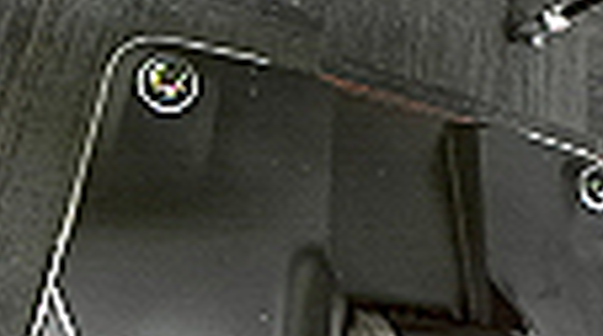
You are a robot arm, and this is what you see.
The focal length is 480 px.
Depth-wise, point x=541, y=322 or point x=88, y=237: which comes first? point x=88, y=237
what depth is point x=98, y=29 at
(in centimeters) ~70.4 centimetres
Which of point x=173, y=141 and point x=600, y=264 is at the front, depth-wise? point x=173, y=141
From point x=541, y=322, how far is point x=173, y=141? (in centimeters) ~43.9 centimetres
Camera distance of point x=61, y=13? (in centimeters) ~68.8 centimetres
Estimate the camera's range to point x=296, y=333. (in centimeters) ~42.5 centimetres
